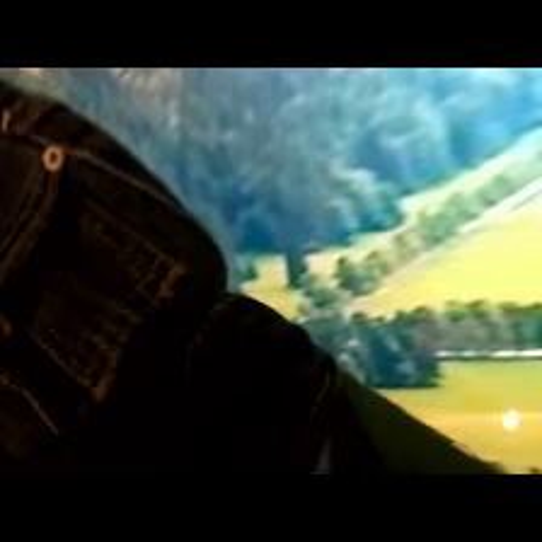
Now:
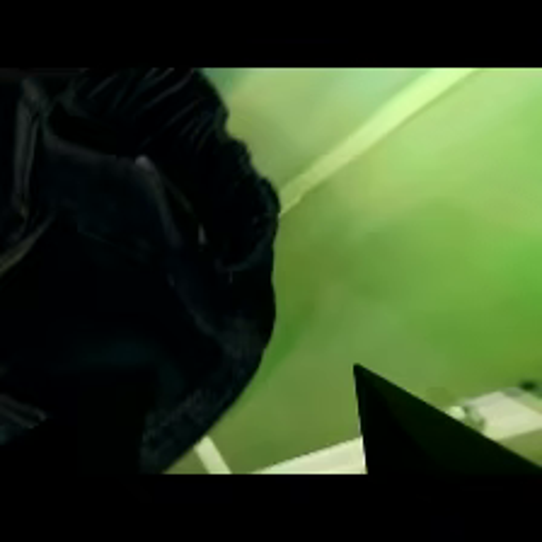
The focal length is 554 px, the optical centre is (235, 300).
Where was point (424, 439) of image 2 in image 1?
on the gripper
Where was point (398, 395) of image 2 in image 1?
on the gripper
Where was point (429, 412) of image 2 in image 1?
on the gripper
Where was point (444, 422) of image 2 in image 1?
on the gripper
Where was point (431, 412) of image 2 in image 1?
on the gripper
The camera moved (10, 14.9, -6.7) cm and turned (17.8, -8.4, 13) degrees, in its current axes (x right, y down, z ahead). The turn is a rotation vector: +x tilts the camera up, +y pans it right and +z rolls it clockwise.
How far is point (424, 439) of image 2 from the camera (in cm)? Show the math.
Same point in image 1: it moves with the camera, so can't triangulate
Depth by eye ≈ 12.4 cm
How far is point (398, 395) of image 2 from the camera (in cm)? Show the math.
Same point in image 1: it moves with the camera, so can't triangulate
Depth by eye ≈ 14.7 cm
